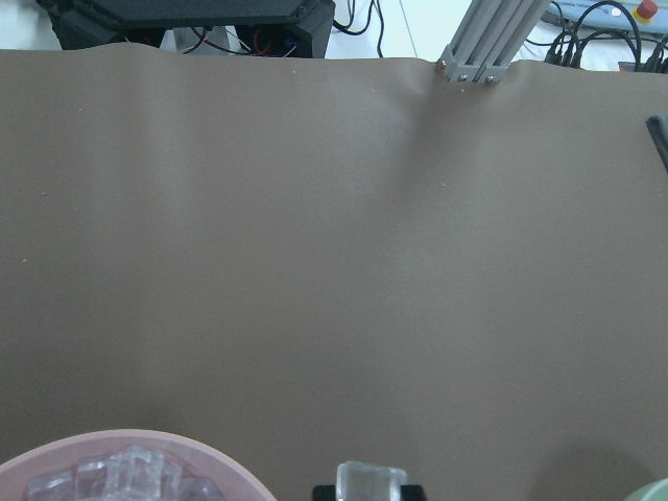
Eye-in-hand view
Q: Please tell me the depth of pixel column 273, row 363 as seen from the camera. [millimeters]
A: 363 millimeters
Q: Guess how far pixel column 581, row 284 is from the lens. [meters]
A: 0.450 meters
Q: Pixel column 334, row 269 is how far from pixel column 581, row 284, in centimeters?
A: 23.4 centimeters
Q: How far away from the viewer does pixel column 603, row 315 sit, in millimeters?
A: 440 millimeters
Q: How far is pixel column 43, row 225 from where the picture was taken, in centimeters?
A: 37.1 centimeters
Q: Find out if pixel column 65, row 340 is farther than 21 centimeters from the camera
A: yep
